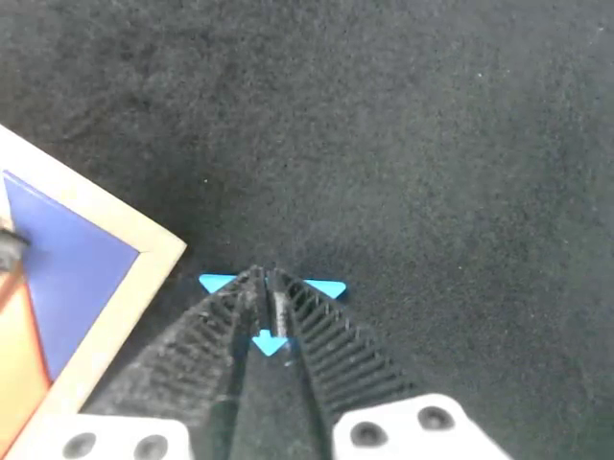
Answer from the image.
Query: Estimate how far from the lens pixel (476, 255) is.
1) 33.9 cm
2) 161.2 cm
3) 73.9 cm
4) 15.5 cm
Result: 4)
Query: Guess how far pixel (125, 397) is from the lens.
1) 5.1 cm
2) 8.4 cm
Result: 2)
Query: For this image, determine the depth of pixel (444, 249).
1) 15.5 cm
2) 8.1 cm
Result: 1)
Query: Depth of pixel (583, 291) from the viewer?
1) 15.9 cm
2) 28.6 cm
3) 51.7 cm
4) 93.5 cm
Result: 1)
